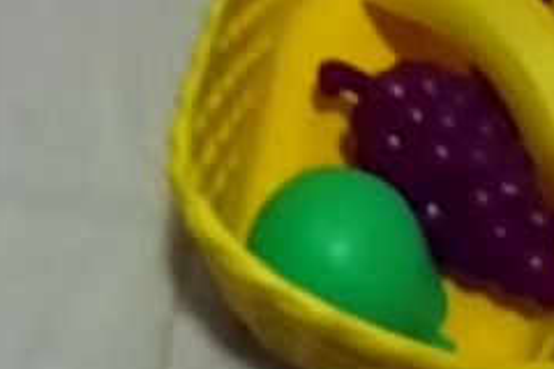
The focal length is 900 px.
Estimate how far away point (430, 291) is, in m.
0.308
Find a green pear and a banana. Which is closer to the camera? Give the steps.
Green pear: at (345, 245), depth ≈ 28.8 cm
Banana: at (504, 47), depth ≈ 32.1 cm
Comparison: 28.8 < 32.1
Closer: green pear
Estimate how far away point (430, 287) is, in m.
0.308
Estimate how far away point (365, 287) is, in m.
0.288
